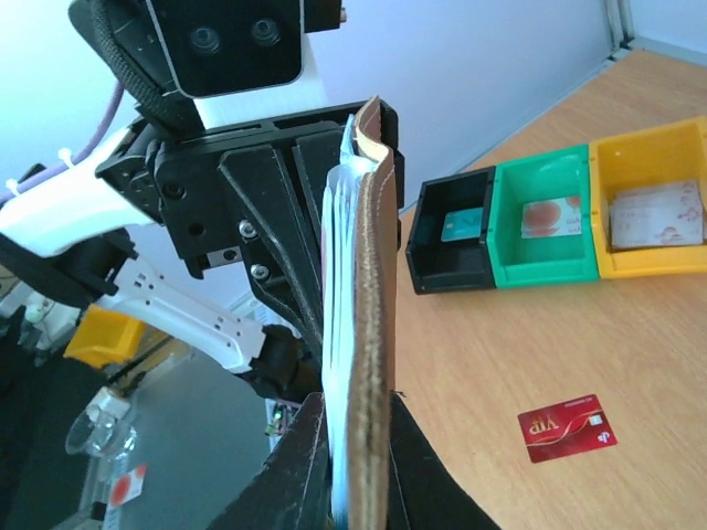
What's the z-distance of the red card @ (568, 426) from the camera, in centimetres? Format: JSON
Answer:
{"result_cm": 45.4}
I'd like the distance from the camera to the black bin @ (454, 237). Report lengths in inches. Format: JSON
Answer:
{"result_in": 26.6}
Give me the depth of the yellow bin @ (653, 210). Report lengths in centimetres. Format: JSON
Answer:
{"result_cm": 51.5}
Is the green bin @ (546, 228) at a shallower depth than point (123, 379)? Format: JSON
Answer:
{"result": true}
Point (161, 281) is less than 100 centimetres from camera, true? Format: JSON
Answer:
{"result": true}
